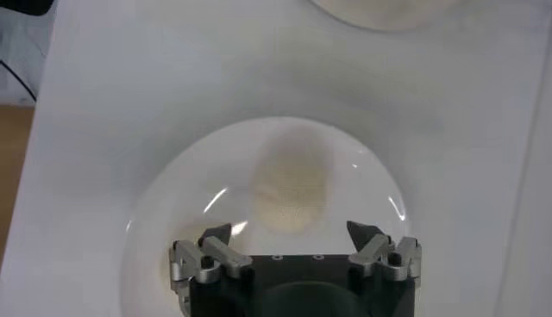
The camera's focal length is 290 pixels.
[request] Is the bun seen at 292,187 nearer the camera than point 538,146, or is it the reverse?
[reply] The bun seen at 292,187.
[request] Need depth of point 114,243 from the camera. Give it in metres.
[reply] Roughly 0.273 m.
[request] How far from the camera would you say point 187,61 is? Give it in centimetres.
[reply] Roughly 28.6 cm.
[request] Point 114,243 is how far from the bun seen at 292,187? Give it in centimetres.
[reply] Roughly 18.4 cm.
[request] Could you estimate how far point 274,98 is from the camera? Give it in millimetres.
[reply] Roughly 308 mm.
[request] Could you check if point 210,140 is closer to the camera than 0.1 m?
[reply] No.
